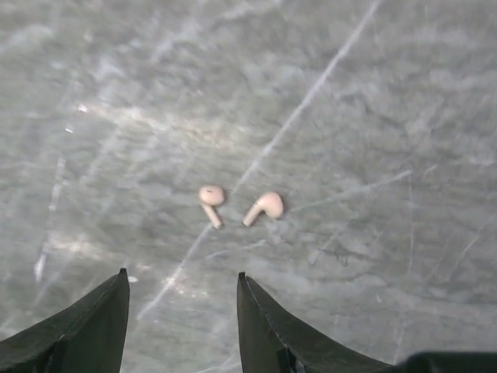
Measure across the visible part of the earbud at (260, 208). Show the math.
Actual size ≈ 2.4 cm
Opposite edges: (248, 211), (282, 203)
Size in pixels = √((282 − 248)² + (211 − 203)²) = 35 px
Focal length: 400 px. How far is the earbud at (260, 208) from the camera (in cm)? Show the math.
Depth = focal length × actual size / size in pixels = 400 × 2.4 / 35 = 27.4 cm
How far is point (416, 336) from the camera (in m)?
0.267
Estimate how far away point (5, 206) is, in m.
0.349
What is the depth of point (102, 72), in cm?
31.4
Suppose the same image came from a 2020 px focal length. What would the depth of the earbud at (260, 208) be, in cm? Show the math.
Depth = focal length × actual size / size in pixels = 2020 × 2.4 / 35 = 138.5 cm
